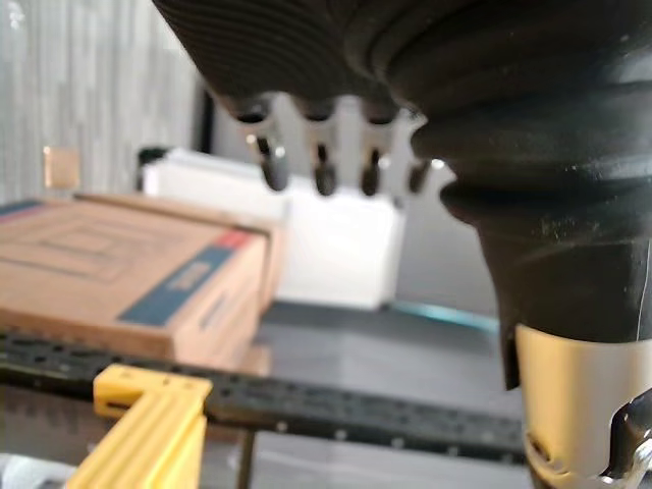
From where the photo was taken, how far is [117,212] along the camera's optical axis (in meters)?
0.82

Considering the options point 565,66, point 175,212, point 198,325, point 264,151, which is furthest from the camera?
point 175,212

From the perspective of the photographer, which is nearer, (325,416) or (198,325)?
(325,416)

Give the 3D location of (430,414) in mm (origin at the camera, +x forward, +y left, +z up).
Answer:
(343, -103, -177)

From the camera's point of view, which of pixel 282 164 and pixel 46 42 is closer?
pixel 282 164

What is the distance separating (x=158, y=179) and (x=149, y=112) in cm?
25.8

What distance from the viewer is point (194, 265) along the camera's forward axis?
66.1 cm

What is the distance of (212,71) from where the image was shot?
8.1 cm

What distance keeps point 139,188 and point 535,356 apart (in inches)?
53.06

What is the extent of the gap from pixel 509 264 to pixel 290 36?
7.3 centimetres

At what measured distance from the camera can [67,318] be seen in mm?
437

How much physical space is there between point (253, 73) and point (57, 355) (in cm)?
35.1

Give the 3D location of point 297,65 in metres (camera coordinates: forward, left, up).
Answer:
(0.078, 0.010, 0.048)

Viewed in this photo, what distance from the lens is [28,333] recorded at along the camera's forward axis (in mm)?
308

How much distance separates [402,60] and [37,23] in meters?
1.08

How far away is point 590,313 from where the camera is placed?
0.213ft

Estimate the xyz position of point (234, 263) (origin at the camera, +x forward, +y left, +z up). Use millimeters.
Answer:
(716, 238, -21)

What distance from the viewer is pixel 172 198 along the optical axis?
1.15 m

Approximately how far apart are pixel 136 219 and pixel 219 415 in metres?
0.71

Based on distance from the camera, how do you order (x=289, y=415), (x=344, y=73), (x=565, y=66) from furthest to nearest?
(x=289, y=415) → (x=344, y=73) → (x=565, y=66)

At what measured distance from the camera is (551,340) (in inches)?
2.86

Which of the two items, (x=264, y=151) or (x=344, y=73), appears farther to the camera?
(x=264, y=151)

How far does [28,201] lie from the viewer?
74.1 centimetres
